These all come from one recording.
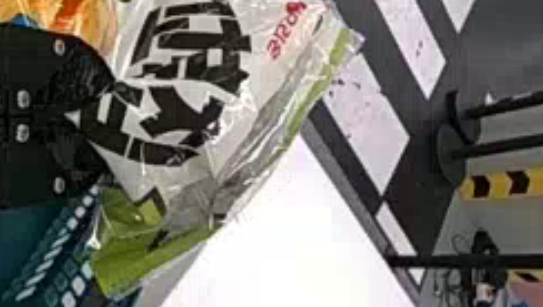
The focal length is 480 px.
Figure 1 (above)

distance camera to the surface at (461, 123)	2.7 metres
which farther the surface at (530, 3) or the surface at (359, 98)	The surface at (530, 3)
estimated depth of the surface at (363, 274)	0.6 metres
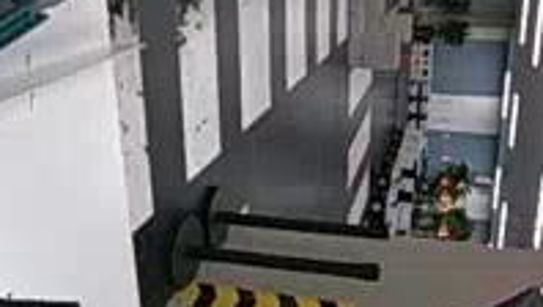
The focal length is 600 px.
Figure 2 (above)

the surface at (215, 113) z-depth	3.0 metres
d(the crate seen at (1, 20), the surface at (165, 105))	2.2 metres
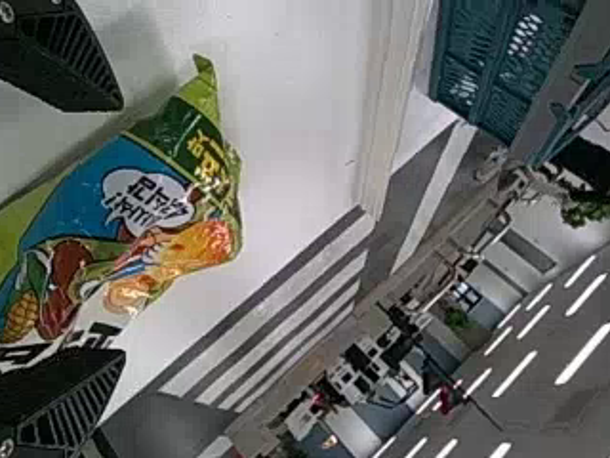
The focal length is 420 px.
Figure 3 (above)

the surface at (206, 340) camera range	2.9 metres
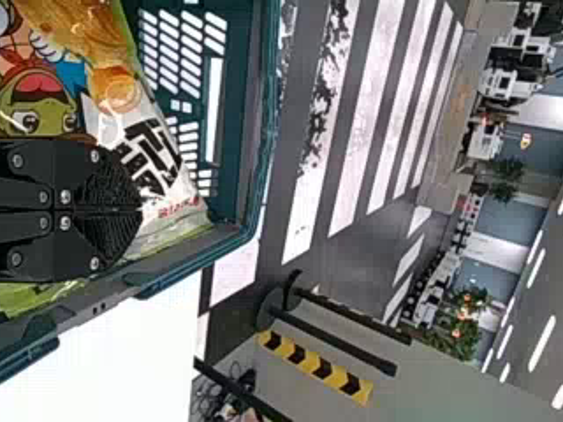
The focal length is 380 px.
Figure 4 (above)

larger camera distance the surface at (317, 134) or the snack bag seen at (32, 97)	The surface at (317, 134)
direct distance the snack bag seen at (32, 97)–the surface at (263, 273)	2.2 metres
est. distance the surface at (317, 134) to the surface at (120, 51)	2.3 metres
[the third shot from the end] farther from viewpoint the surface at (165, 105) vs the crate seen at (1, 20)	The surface at (165, 105)
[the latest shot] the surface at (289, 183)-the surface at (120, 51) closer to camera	The surface at (120, 51)
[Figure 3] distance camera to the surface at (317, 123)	0.4 metres
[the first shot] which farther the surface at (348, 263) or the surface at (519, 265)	The surface at (519, 265)
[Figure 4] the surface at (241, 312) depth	2.3 metres
